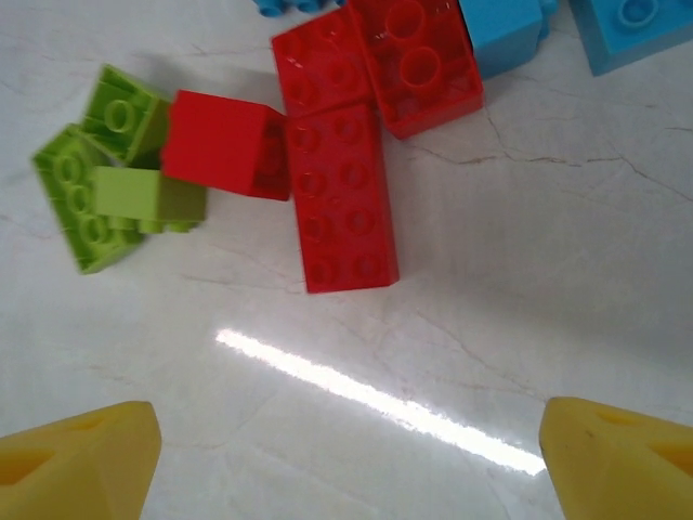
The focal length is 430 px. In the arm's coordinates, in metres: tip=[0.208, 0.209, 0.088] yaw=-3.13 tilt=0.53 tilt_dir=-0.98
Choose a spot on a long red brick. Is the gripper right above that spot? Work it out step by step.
Long red brick: pixel (340, 195)
Where the gripper would land: (407, 346)
Error right in the image ≈ -0.019 m
Error up in the image ≈ 0.057 m
Image right, in the arm's axes = (cos(yaw), sin(yaw)) = (cos(-3.13), sin(-3.13)) = (-1.000, -0.012)
Image up, in the arm's axes = (-sin(yaw), cos(yaw)) = (0.012, -1.000)
Move = error right × image right + error up × image up = -0.019 × (-1.000, -0.012) + 0.057 × (0.012, -1.000) = (0.020, -0.057) m
Target = tip + move = (0.208, 0.209) + (0.020, -0.057) = (0.228, 0.152) m
Length of the move = √(0.020² + (-0.057)²) = 0.060 m
Lined up (within 0.02 m)? 0.060 ≥ 0.02, so no
